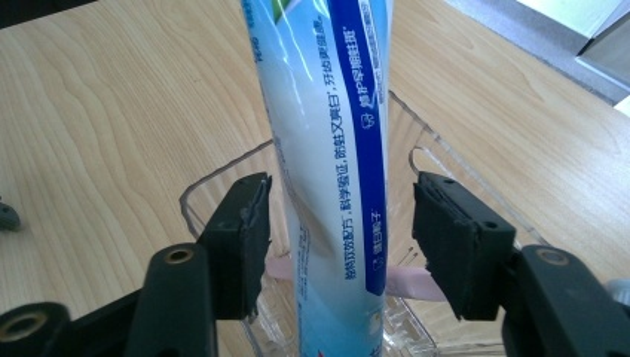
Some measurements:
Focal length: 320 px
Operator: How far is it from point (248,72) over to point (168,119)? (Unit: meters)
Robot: 0.09
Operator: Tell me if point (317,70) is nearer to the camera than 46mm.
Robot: Nope
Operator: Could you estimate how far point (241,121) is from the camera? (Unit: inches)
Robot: 11
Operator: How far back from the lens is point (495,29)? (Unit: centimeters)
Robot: 136
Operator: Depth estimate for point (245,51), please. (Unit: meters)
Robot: 0.32
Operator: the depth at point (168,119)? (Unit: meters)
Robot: 0.27
